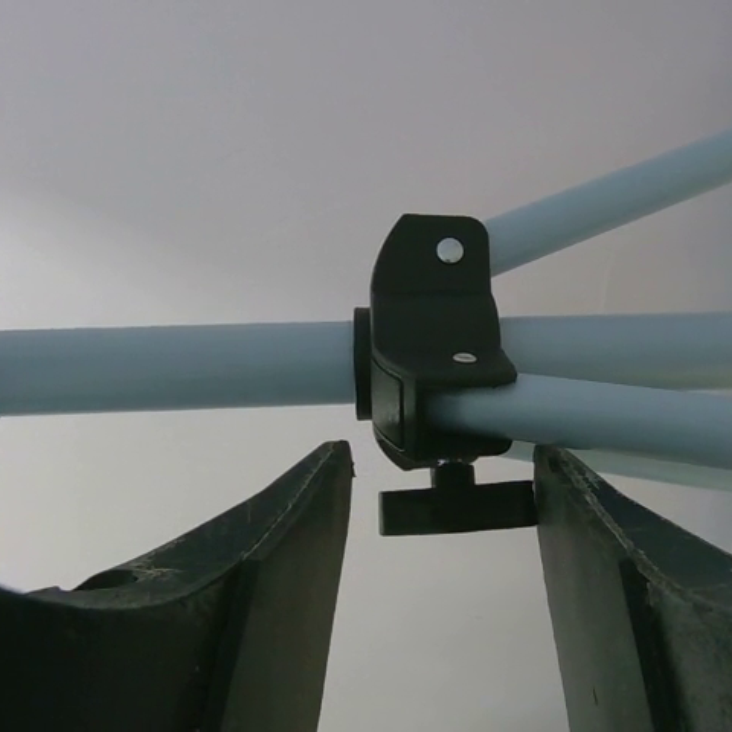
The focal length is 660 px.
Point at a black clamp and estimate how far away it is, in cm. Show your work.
Location: (429, 346)
Edge pixels: (413, 216), (455, 532)
Apparent size = sqrt((455 - 413)^2 + (532 - 216)^2) = 319 px
Actual size: about 6.7 cm
Distance = focal length * actual size / apparent size = 660 * 6.7 / 319 = 13.9 cm
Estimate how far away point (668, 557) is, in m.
0.083
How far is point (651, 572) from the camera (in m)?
0.075
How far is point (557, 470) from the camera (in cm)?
12.2
